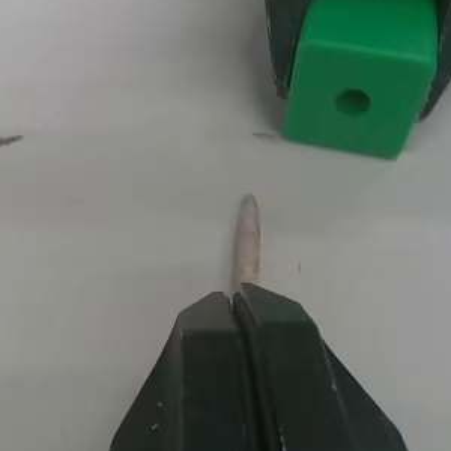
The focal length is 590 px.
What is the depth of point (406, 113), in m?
0.127
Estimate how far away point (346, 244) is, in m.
0.122
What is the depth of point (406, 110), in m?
0.127
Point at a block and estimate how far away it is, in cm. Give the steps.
Pixel: (366, 60)
Edge pixels: (296, 51), (432, 76)
Span in pixels = √((432 - 296)² + (76 - 51)²) = 138 px
Actual span ≈ 2.8 cm
Distance from the camera = focal length · actual span / span in pixels = 590 · 2.8 / 138 = 12.0 cm
